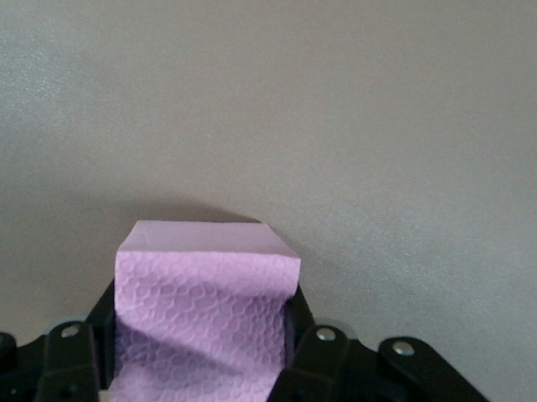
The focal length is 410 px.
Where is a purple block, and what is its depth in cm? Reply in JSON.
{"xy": [203, 288], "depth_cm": 12.4}
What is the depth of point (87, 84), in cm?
18.6
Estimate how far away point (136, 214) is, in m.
0.187
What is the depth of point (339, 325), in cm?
19.6
